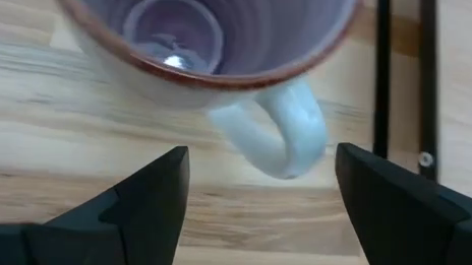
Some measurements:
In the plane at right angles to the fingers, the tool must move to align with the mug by three centimetres to the left and three centimetres up.
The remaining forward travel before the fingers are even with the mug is seven centimetres.
